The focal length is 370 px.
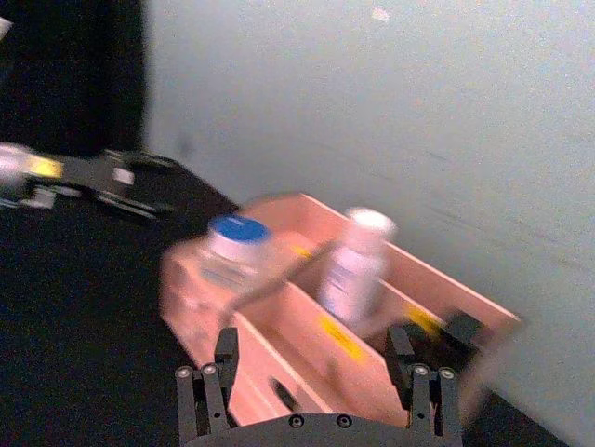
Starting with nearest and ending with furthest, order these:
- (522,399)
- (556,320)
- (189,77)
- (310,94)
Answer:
1. (556,320)
2. (522,399)
3. (310,94)
4. (189,77)

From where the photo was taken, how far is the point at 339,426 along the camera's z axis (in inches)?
4.01

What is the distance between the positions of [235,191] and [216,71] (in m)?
0.244

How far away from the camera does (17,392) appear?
30.9cm

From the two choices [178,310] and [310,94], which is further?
[310,94]

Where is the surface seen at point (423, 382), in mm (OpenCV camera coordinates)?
(46, 57, 130)

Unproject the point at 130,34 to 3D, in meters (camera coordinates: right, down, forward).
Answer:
(-0.405, -0.464, 0.893)

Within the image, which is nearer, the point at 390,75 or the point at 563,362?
the point at 563,362

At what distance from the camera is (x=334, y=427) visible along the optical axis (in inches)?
3.99

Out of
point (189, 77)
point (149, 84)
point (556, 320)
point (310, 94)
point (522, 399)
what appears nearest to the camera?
point (556, 320)

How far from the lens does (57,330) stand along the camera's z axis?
37.4cm

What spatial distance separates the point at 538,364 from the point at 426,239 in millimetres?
175

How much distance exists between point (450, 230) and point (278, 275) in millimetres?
211

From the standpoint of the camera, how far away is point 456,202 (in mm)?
421

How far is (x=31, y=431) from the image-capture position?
28.2cm

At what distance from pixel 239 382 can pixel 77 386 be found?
14.3 cm

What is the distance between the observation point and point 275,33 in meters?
0.592

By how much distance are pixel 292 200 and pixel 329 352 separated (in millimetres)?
205

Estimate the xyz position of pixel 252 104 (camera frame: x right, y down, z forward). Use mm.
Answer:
(-78, -217, 667)

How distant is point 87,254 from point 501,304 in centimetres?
52.4

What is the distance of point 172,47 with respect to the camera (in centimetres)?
84.7

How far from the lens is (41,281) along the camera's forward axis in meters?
0.433

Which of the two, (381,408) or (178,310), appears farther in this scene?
(178,310)
